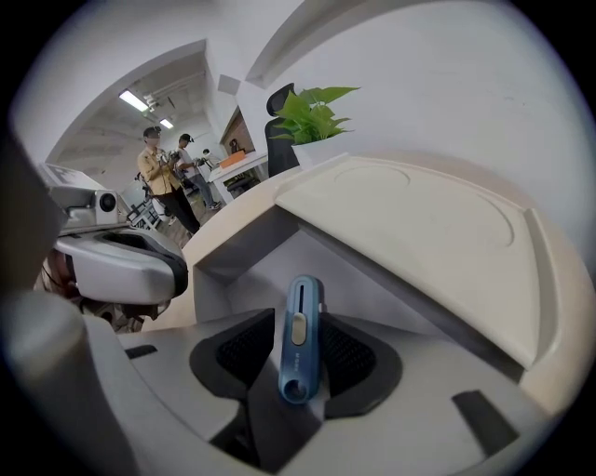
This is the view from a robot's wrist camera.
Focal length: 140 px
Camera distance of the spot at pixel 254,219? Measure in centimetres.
Estimated at 15.7 centimetres.

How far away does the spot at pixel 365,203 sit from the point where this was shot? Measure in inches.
Close to 4.3 inches.

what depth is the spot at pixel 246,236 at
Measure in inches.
6.3 inches from the camera.

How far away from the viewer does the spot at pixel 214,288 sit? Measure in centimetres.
The camera is 14.4 centimetres from the spot at pixel 214,288.

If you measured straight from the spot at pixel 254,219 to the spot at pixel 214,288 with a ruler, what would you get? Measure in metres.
approx 0.093 metres

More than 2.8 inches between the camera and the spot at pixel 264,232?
Yes

